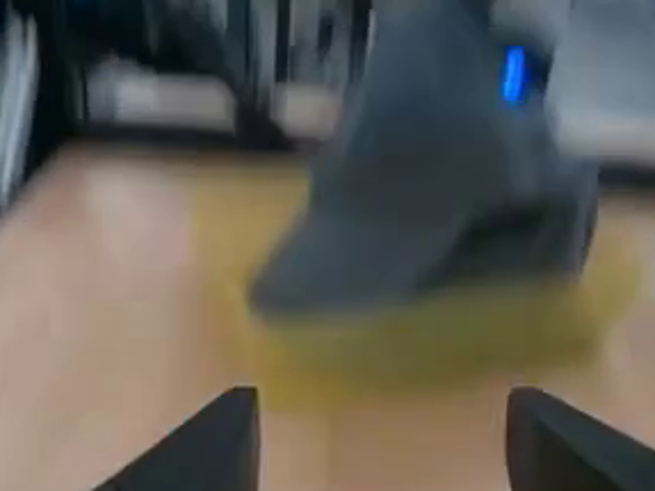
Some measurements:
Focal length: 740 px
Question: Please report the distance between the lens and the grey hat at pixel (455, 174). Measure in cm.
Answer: 42.6 cm

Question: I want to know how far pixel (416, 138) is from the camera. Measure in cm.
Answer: 42.5 cm

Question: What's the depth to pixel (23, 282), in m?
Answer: 0.521 m

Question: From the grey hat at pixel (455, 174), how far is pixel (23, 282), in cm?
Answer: 31.0 cm

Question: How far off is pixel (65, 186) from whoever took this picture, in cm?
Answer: 66.0 cm

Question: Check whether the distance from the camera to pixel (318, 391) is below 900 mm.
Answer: Yes

